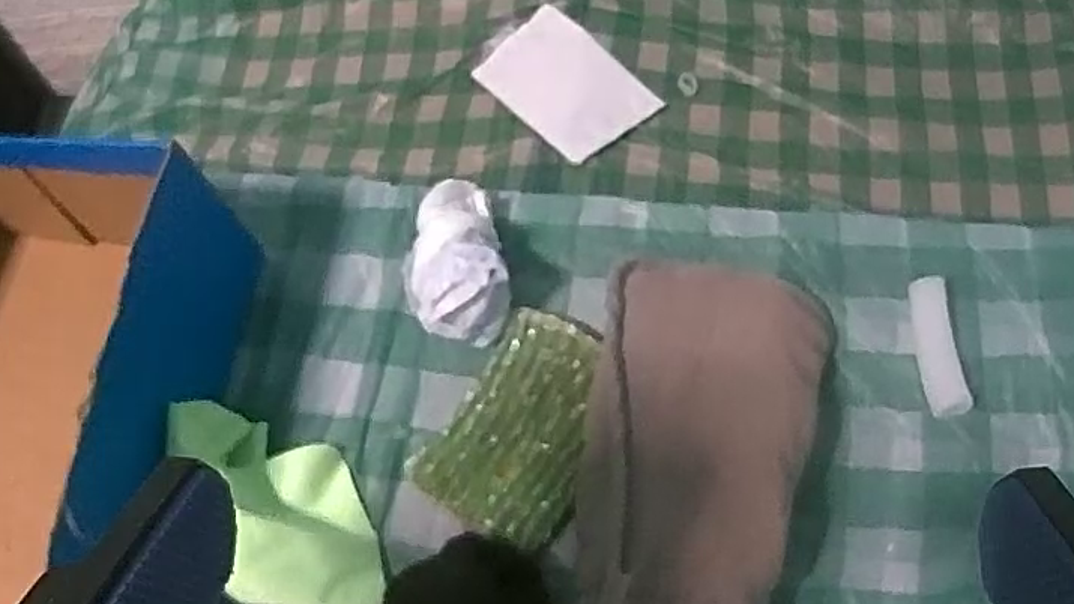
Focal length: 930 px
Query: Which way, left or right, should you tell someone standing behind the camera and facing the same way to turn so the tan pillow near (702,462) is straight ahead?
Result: right
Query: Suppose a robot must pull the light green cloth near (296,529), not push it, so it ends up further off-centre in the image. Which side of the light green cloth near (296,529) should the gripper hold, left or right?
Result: left
